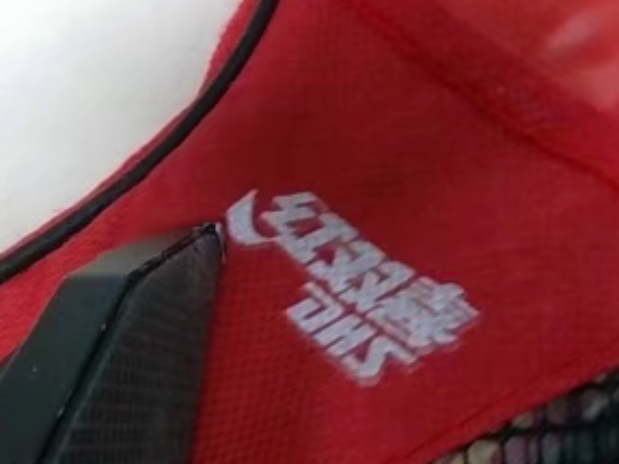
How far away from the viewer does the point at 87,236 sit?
122 millimetres

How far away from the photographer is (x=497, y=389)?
91mm

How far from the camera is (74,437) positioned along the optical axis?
0.219ft

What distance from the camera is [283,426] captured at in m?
0.093

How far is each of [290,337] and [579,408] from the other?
0.109ft

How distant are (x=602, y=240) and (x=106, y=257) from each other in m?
0.056

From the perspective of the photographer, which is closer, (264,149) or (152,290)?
(152,290)

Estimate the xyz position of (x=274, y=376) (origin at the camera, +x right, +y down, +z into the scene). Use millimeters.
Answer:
(-4, 16, 96)

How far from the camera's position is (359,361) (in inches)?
3.76

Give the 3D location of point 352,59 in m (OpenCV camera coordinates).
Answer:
(0.006, -0.024, 0.116)

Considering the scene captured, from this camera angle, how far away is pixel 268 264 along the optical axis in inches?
4.14

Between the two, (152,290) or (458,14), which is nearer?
(152,290)

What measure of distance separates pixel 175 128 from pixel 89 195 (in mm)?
16

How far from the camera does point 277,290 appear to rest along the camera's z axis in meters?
0.103

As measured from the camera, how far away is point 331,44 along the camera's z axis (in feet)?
0.387

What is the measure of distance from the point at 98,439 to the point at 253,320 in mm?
33
